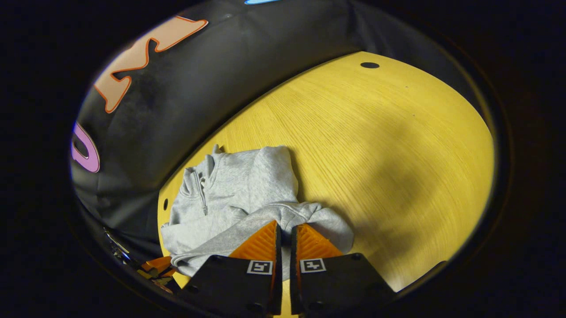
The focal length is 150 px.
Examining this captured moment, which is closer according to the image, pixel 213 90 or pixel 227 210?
pixel 227 210

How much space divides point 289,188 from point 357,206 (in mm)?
93

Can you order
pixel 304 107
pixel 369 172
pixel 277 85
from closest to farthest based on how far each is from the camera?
pixel 369 172
pixel 304 107
pixel 277 85

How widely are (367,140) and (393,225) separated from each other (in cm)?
14.7

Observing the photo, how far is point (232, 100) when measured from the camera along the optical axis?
1.184 ft

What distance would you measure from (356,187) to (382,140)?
9.6cm

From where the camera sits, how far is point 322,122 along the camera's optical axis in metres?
0.25

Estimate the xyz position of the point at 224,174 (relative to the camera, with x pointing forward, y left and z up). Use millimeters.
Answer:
(259, 115, -27)

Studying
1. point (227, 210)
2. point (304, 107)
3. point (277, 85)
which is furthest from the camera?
point (277, 85)

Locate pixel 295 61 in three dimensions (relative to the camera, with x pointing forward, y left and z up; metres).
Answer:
(0.333, -0.035, 0.355)

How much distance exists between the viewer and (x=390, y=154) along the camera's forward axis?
0.17 m

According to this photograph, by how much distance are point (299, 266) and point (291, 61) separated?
497 millimetres

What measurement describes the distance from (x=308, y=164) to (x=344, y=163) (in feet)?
0.18

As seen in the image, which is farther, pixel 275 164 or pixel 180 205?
pixel 180 205

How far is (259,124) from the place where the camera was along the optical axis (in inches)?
12.91

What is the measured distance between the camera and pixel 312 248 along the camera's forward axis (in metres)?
0.09

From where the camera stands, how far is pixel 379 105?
0.21 metres

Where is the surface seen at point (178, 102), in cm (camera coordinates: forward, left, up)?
(25.9, 27.0, 17.5)

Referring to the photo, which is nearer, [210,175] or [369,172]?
[369,172]

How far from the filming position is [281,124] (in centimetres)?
29.5

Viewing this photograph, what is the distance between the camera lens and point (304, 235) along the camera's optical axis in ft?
0.35

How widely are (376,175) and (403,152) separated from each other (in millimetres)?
65

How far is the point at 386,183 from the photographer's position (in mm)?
152
